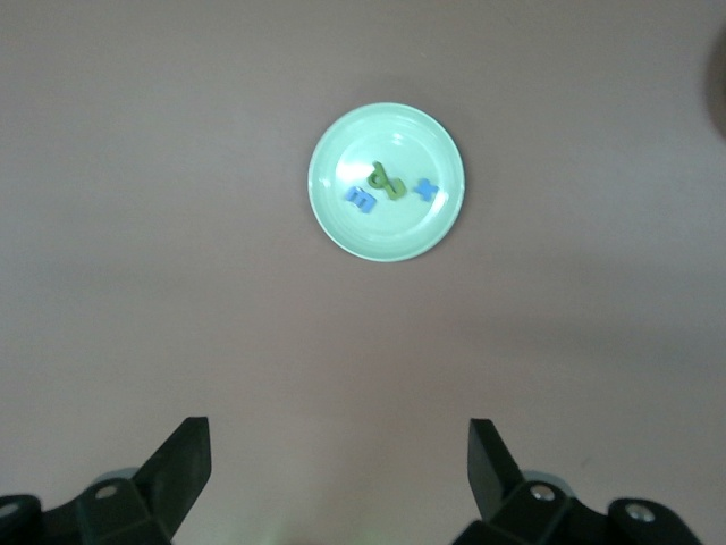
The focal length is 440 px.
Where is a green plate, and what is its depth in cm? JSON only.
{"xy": [397, 136], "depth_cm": 57.0}
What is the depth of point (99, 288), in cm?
66.6
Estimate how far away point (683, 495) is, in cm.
61.5
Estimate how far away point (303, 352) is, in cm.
64.5
